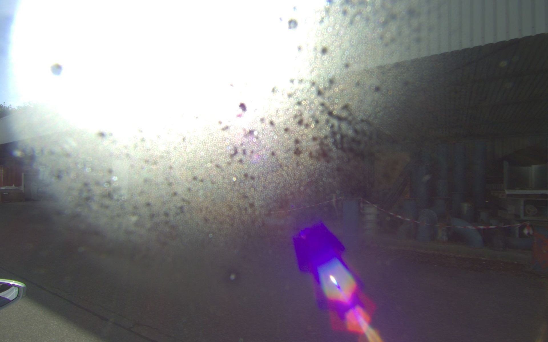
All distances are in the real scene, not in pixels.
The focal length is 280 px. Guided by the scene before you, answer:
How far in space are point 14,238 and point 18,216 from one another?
217 inches

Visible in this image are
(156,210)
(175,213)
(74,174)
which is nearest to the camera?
(175,213)

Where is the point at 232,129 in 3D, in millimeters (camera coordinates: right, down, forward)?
(-2878, -3067, 19061)

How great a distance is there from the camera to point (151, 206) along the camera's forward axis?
9.53 m

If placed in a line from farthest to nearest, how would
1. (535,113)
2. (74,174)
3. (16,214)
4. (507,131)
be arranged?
1. (74,174)
2. (507,131)
3. (535,113)
4. (16,214)

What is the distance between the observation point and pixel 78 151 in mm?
32795

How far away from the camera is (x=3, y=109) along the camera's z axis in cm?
5383

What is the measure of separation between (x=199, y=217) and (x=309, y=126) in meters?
10.3

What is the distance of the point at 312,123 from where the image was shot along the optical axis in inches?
652

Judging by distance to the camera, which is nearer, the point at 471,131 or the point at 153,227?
the point at 153,227

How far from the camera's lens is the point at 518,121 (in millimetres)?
13762

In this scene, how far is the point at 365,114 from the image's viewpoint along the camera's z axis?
14.7 metres

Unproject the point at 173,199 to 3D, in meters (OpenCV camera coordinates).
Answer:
(-3.18, 0.70, 8.80)

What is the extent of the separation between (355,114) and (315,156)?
26.0 ft

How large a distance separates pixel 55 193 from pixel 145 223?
13.5 metres

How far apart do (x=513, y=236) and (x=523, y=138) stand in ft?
43.3

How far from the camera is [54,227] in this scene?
8.68m

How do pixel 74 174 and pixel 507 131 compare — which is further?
pixel 74 174

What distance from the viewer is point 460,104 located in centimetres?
1254

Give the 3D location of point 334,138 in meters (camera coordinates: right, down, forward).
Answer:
(4.33, -2.56, 20.00)

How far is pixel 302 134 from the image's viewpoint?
19133 mm

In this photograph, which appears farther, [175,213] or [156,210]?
[156,210]

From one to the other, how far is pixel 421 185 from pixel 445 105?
6.74 metres
